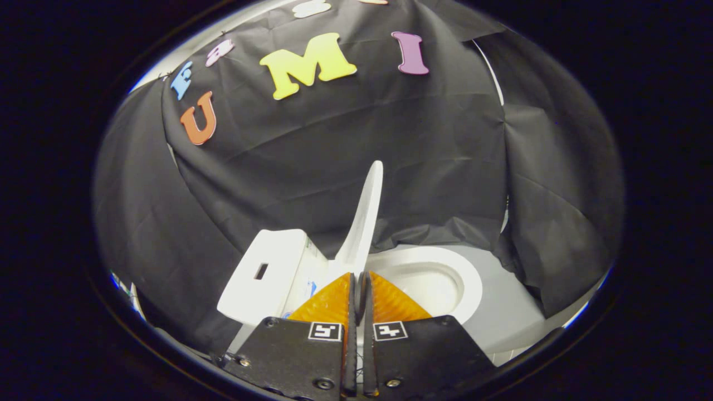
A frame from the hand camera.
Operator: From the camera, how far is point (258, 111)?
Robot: 0.662 m
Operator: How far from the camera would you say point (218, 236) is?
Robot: 0.977 m
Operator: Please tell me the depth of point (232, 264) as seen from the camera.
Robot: 1.017 m
